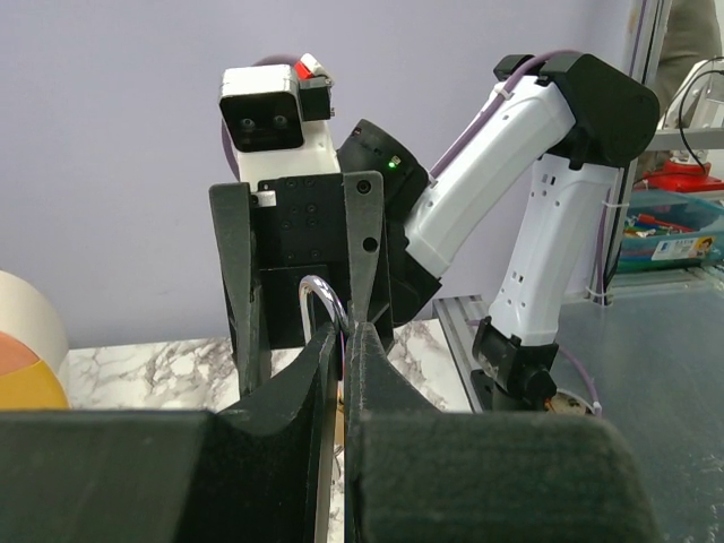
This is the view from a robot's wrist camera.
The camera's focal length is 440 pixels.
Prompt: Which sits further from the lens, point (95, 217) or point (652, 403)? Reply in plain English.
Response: Point (95, 217) is the more distant one.

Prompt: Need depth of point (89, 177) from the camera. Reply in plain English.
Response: Point (89, 177) sits about 0.690 m away.

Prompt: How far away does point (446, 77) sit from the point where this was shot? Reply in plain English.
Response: Its depth is about 0.653 m.

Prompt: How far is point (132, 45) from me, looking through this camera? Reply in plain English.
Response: I'd estimate 0.610 m.

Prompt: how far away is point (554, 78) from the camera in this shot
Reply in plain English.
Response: 0.354 m from the camera.

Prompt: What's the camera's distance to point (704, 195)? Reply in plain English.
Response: Estimated at 1.062 m.

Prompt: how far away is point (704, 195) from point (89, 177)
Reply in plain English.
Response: Around 1.308 m, point to point.

